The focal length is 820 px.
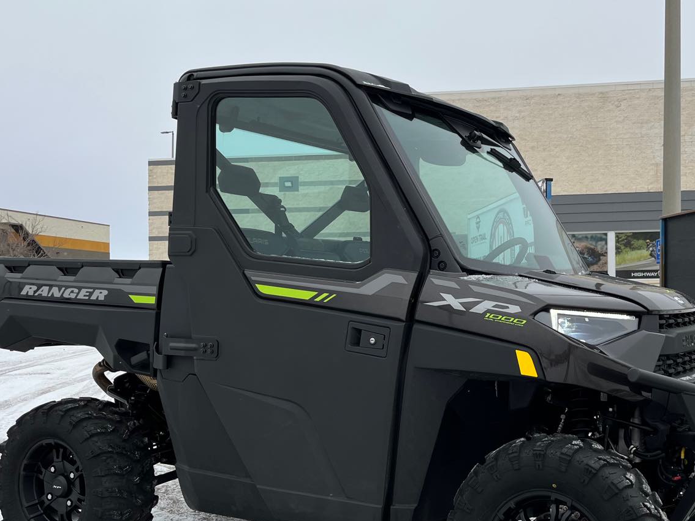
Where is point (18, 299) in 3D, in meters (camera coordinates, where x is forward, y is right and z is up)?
(4.58, -1.74, -0.21)

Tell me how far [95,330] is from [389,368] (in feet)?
5.65

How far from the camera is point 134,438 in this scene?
412 centimetres

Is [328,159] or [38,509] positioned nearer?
[328,159]

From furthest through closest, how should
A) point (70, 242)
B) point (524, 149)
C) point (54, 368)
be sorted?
point (70, 242), point (524, 149), point (54, 368)

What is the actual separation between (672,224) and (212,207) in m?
7.41

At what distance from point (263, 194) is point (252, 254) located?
10.8 inches

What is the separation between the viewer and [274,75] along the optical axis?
12.1 feet

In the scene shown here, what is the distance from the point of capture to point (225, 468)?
3.68 meters

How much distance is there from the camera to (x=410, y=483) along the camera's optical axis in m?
3.24

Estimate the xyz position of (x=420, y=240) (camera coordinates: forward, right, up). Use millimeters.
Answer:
(3249, 290, 78)

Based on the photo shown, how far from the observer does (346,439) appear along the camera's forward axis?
3327 millimetres

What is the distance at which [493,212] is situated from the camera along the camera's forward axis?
373 cm

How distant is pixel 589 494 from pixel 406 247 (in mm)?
1169

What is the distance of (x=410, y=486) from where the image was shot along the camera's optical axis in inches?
127

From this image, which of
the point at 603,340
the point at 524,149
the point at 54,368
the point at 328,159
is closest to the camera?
the point at 603,340

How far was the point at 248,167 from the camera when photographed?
3713mm

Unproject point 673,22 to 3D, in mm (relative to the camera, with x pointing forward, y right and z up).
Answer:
(9030, 3691, 2712)

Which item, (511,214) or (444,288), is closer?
(444,288)

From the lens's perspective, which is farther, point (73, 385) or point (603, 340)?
point (73, 385)

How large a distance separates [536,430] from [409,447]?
1.91 ft

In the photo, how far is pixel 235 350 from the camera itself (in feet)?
11.8

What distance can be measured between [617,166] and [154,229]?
19.3 metres
